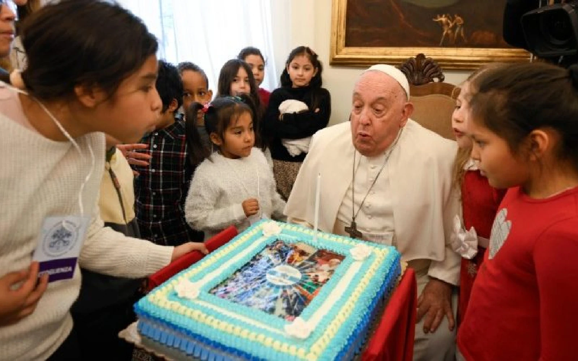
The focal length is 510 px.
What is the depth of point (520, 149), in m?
1.068
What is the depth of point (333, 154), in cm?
182.9
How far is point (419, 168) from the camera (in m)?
1.671
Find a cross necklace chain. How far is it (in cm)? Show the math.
Position in the image: (354, 171)
Opposite edges: (349, 235), (401, 128)
Size in the image = sqrt((401 - 349)^2 + (235 - 128)^2) = 119 px
True size ≈ 38.8 cm
Depth = focal length * true size / size in the image = 510 * 38.8 / 119 = 166.3 cm
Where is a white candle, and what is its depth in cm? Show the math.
Position in the image: (317, 205)
Opposite edges: (315, 239), (319, 173)
Size in the image = sqrt((319 - 315)^2 + (239 - 173)^2) = 66 px
True size ≈ 16.3 cm
Depth = focal length * true size / size in the image = 510 * 16.3 / 66 = 126.0 cm
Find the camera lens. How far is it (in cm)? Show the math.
Position in the image: (556, 27)
Opposite edges: (548, 12), (565, 44)
Size in the image = sqrt((565 - 548)^2 + (44 - 12)^2) = 36 px
True size ≈ 9.8 cm
Depth = focal length * true size / size in the image = 510 * 9.8 / 36 = 138.8 cm
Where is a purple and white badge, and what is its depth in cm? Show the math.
Position in the image: (60, 246)
Opposite edges: (48, 281), (72, 215)
Size in the image = sqrt((72 - 48)^2 + (281 - 215)^2) = 70 px
True size ≈ 13.9 cm
Depth = focal length * true size / size in the image = 510 * 13.9 / 70 = 101.3 cm
